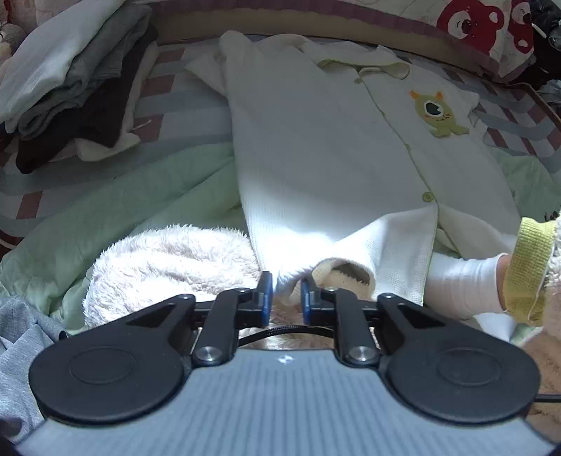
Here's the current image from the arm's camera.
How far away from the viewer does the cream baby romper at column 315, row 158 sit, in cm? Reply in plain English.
From the lens, the cream baby romper at column 315, row 158 is about 33.2 cm away.

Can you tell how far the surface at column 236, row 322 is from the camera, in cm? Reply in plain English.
The surface at column 236, row 322 has a depth from the camera of 8.0 cm.

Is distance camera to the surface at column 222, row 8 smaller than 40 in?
yep

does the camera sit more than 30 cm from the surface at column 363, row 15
yep

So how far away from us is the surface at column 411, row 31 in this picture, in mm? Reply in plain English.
The surface at column 411, row 31 lies at roughly 538 mm from the camera.

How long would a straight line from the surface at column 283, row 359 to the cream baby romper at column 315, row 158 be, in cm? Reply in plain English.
The surface at column 283, row 359 and the cream baby romper at column 315, row 158 sit about 29.7 cm from each other.

